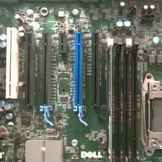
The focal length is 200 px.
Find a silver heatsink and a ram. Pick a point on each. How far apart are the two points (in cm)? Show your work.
Silver heatsink: at (43, 156), depth: about 24.3 cm
Ram: at (109, 100), depth: about 24.9 cm
Difference in the image plane: about 10.5 cm
Depth difference = 24.9 - 24.3 = 0.6 cm
Total distance = sqrt(difference in the image plane^2 + depth difference^2) = sqrt(10.5^2 + 0.6^2) = 10.5 cm
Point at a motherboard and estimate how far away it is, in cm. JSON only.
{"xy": [67, 83], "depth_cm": 25.4}
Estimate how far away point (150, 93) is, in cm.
24.5
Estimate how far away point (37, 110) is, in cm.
25.3
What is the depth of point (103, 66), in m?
0.254
